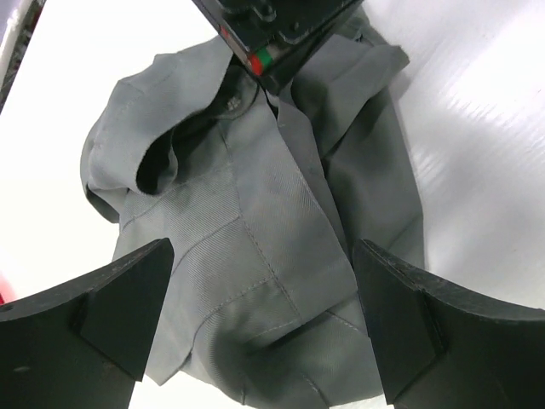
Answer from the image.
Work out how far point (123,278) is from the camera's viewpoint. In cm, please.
10.4 cm
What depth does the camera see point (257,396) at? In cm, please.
19.5 cm
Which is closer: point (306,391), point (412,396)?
point (412,396)
